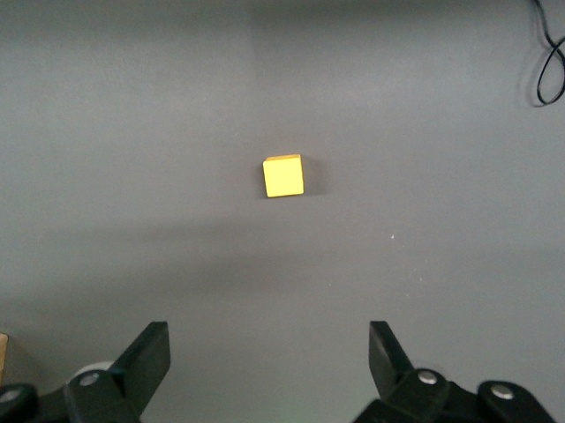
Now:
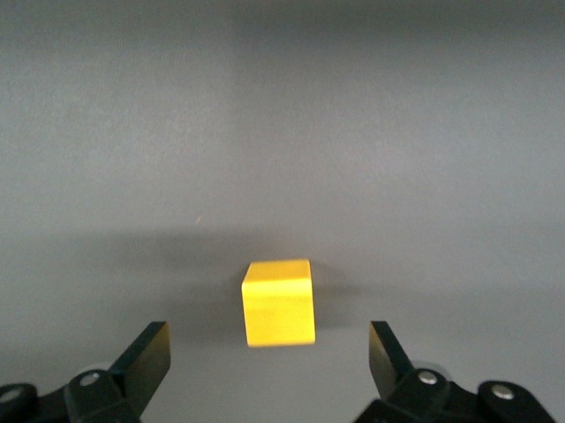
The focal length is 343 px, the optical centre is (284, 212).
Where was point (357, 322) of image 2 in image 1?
[330, 190]
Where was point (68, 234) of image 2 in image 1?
[163, 146]
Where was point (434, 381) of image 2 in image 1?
on the gripper
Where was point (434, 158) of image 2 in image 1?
[370, 90]
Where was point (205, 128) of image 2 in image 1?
[238, 79]
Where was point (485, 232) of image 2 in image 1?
[402, 133]
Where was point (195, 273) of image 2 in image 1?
[236, 165]
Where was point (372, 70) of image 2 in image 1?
[332, 39]
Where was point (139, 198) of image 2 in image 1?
[202, 122]
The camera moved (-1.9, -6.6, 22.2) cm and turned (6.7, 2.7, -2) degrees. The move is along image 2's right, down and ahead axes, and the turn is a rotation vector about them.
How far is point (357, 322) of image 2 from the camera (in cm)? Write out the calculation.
In image 1: (330, 190)
Lens distortion: small
With the camera's turn undone = (330, 190) rotated by (-6.7, -2.7, 2) degrees = (314, 231)
Parallax in y = 231 - 322 = -91 px
Pixels from centre = 231 - 212 = 19 px
Depth = (focal length · move down - pixels from centre · move ahead) / parallax = (343 · (-6.6) - 19 · 22.2) / (-91) = (-2263.8 - 421.8) / (-91) = -2685.6 / (-91) = 29.5 cm
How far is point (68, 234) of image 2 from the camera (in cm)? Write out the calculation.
In image 1: (163, 146)
Lens distortion: small
With the camera's turn undone = (163, 146) rotated by (-6.7, -2.7, 2) degrees = (148, 182)
Parallax in x = 148 - 68 = 80 px
Pixels from centre = 148 - 284 = -136 px
Depth = (focal length · move right - pixels from centre · move ahead) / parallax = (343 · (-1.9) - (-136) · 22.2) / 80 = (-651.7 - (-3019.2)) / 80 = 2367.5 / 80 = 29.6 cm
